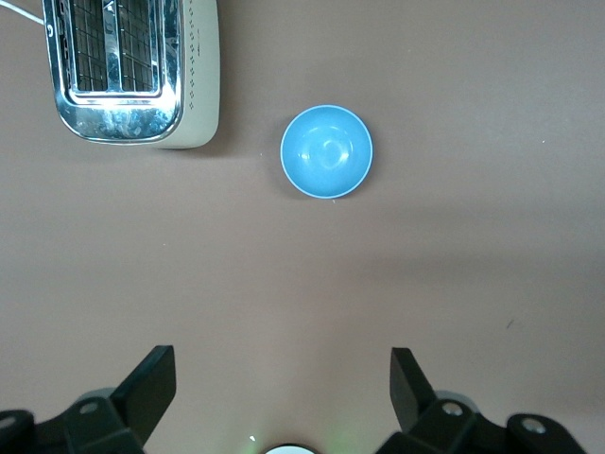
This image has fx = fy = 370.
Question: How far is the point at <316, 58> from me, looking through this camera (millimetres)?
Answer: 567 mm.

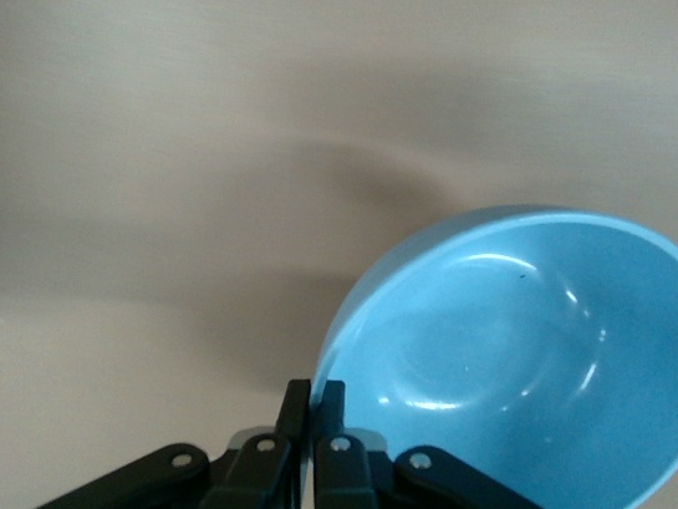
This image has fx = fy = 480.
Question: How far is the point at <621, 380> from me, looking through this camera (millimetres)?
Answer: 182 mm.

